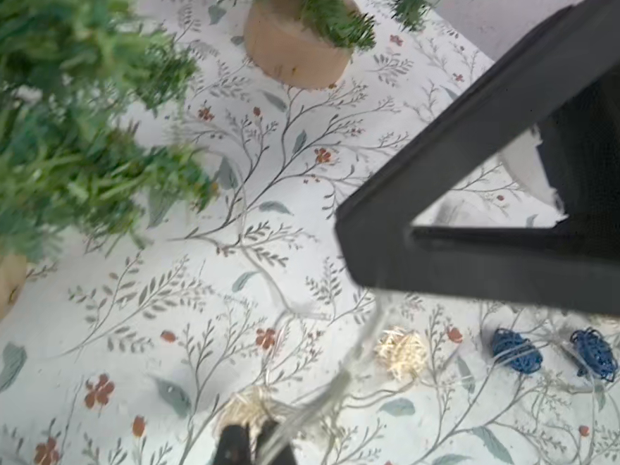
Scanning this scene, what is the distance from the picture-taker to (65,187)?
0.429ft

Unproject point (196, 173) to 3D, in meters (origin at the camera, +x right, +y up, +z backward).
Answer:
(-0.037, 0.018, -0.147)

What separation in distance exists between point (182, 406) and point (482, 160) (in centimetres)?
24.1

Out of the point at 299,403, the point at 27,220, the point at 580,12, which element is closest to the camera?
the point at 580,12

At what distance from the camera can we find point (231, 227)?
0.339 m

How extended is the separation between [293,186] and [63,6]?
0.914ft

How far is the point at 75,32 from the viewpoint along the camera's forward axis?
0.335 ft

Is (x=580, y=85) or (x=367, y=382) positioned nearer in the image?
(x=580, y=85)

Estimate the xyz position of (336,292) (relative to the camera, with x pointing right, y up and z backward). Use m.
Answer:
(0.016, -0.038, -0.344)

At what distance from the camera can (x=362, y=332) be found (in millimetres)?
333

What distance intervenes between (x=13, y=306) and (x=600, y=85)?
0.972 feet

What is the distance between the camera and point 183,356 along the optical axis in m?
0.288

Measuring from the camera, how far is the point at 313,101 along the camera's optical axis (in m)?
0.429

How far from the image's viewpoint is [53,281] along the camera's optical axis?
0.918ft

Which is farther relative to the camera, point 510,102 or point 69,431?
point 69,431

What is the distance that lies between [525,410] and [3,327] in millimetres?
339

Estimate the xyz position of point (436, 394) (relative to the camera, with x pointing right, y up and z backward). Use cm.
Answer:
(8.1, -9.9, -33.5)

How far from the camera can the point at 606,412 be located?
0.380 meters

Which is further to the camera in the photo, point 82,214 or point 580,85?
point 82,214

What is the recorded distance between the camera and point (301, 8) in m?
0.396

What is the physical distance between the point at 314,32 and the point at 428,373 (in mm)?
271

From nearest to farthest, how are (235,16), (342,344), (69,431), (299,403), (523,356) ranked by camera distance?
(69,431), (299,403), (342,344), (523,356), (235,16)

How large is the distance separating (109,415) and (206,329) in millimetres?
70
